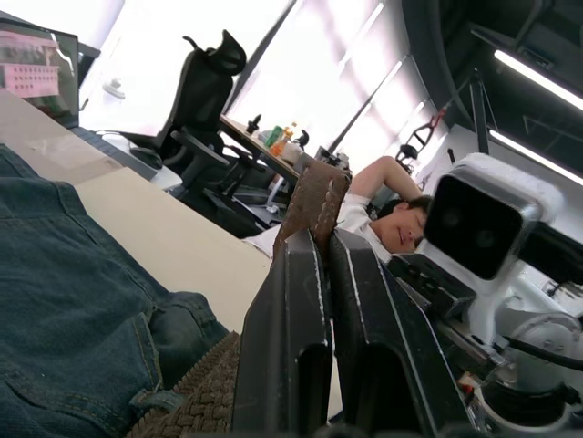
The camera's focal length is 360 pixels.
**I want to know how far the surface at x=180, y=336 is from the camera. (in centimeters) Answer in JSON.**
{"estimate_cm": 27.3}

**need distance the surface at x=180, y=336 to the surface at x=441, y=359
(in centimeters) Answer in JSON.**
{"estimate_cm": 24.8}

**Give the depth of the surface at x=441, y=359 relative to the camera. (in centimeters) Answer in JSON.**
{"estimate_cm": 6.1}

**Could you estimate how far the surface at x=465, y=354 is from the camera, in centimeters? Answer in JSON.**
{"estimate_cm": 16.8}

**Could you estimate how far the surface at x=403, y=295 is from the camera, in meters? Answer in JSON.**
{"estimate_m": 0.070}

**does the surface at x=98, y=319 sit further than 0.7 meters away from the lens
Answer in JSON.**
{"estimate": false}

